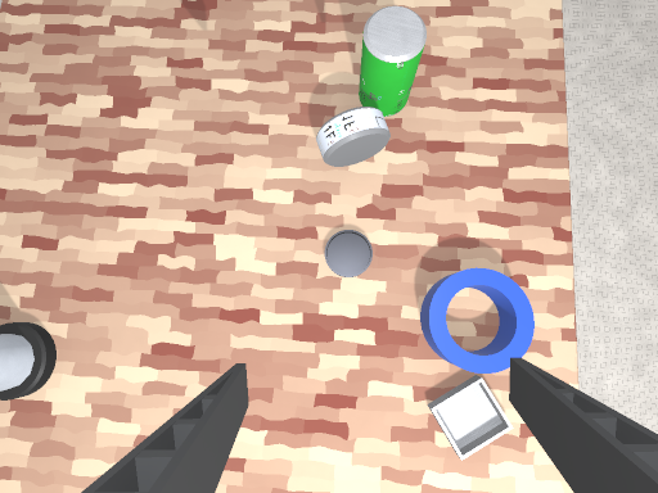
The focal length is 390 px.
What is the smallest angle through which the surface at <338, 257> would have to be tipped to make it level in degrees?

0

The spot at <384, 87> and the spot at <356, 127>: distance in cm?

7

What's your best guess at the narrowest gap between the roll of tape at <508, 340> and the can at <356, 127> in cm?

17

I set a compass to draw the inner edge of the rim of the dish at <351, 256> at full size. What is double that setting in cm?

5

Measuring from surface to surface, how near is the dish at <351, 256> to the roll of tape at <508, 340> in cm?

8

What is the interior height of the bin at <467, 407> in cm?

2

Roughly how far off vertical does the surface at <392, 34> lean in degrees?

90

